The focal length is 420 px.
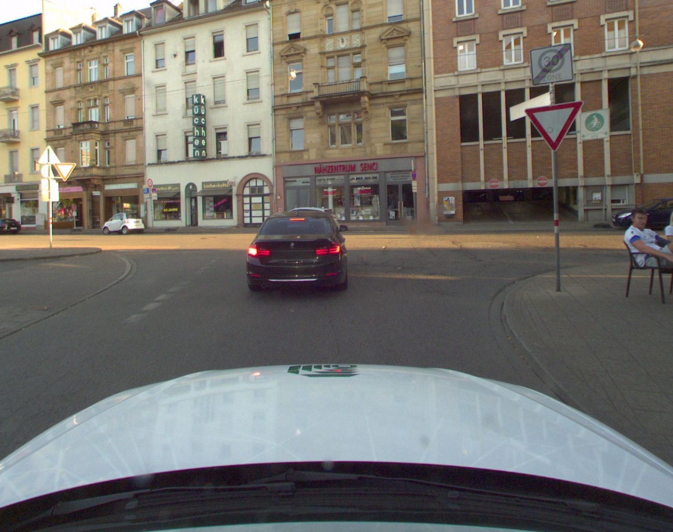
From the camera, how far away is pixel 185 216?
32619mm

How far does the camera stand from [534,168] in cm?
2498

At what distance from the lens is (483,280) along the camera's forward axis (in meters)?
8.41

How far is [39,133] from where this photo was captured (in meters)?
36.5

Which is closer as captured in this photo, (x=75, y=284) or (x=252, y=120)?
(x=75, y=284)

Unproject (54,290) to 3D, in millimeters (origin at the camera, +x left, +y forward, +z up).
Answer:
(5782, 8563, -490)

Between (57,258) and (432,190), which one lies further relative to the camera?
(432,190)

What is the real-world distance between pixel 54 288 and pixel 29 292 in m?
0.45

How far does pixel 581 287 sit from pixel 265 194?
25660mm

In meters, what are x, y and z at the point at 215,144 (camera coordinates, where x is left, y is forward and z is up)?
(9.28, 31.01, 9.12)

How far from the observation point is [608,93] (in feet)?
75.5

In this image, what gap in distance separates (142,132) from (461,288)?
32872 millimetres

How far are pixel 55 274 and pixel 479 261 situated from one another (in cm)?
1058

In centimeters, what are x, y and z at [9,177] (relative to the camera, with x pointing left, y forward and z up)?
(3117, 3814, 823)

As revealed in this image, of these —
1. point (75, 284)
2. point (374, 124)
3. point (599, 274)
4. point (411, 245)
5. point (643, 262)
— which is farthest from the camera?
point (374, 124)

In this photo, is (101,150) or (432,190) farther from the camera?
(101,150)

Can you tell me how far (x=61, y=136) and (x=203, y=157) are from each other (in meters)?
15.5

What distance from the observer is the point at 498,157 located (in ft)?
83.5

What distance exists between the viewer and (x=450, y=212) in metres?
26.3

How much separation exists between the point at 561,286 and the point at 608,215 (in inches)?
814

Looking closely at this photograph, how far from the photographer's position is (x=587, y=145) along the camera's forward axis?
78.7ft

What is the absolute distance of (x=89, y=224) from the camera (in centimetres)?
3583

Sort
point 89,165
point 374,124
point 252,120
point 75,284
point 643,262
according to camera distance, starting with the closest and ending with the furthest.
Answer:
point 643,262 < point 75,284 < point 374,124 < point 252,120 < point 89,165
